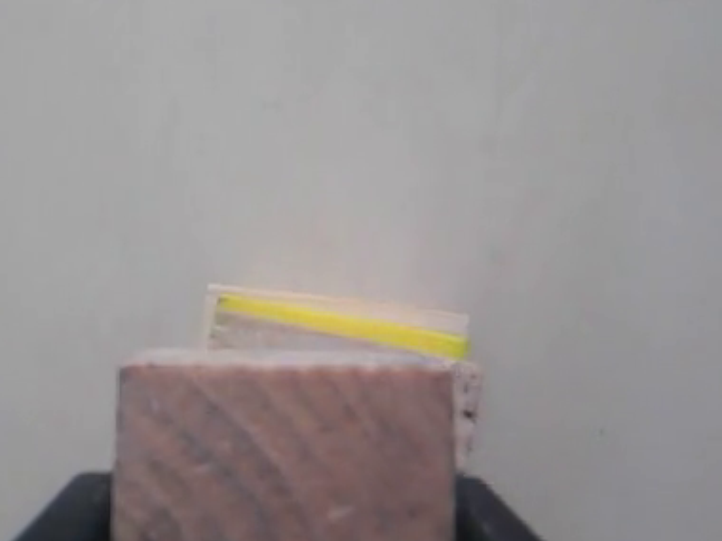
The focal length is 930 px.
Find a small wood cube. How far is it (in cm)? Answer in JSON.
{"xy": [284, 479], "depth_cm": 10.5}
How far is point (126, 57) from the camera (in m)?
0.38
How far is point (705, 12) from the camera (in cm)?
36.4
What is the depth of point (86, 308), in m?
0.37
